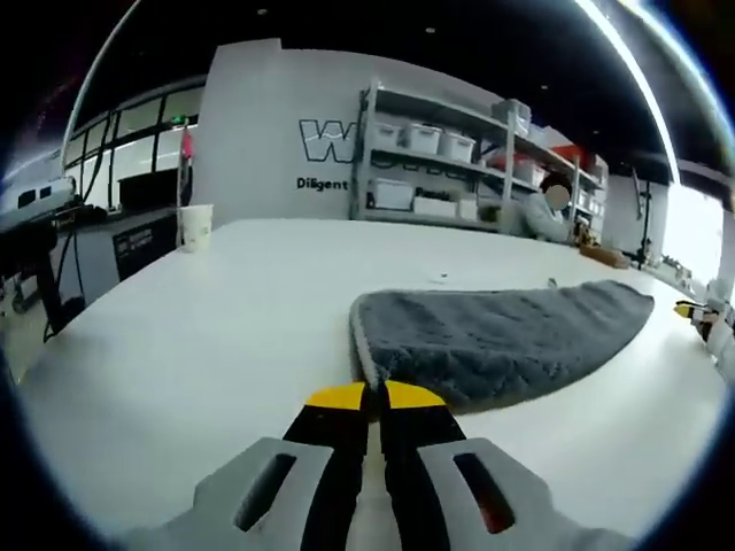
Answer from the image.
Tell me the distance from the viewpoint to the white cup seen at (195, 225). Estimated at 34.5 centimeters.
How far back from the lens is the grey plush towel seen at (505, 333)? I'd estimate 17.7 centimeters.
Guess how far the white table seen at (230, 333) is from the lens. 16.8 centimeters or so.
Can you see whether pixel (462, 452) or pixel (414, 137) is farther from the camera? Pixel (414, 137) is the farther one.
I want the one farther from the camera, pixel (538, 222) or pixel (518, 140). Farther: pixel (518, 140)
How far does pixel (431, 203) lie from the point of view of this shot? Around 223.9 centimeters.
Need depth of pixel (231, 161) from the camera. Looks like 192.7 centimeters.
Could you estimate how far pixel (193, 409) is from the camera? It's about 9.2 centimeters away.
